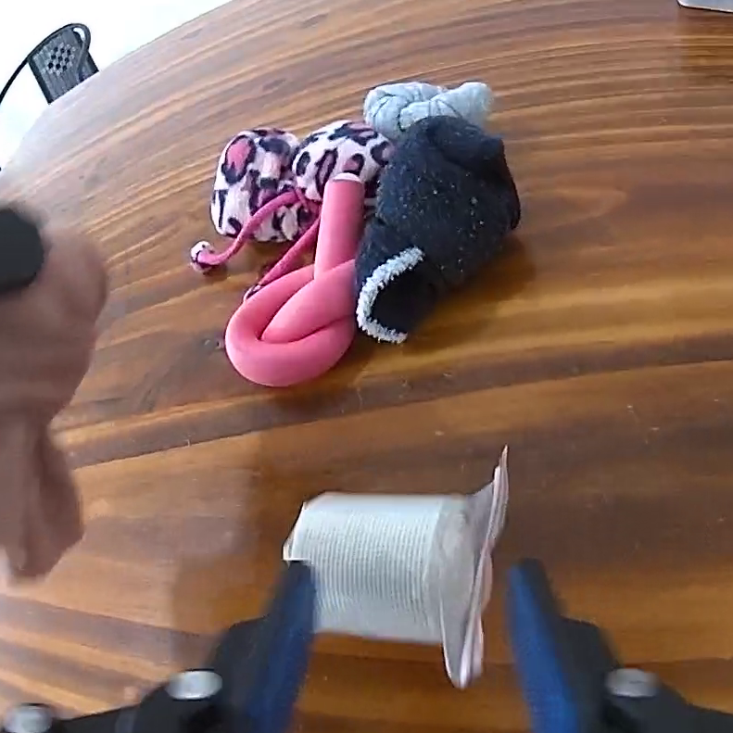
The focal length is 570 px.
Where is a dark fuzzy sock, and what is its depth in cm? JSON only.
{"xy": [449, 201], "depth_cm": 16.9}
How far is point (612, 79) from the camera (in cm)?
23.4
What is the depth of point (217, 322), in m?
0.238
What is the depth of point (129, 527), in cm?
20.4
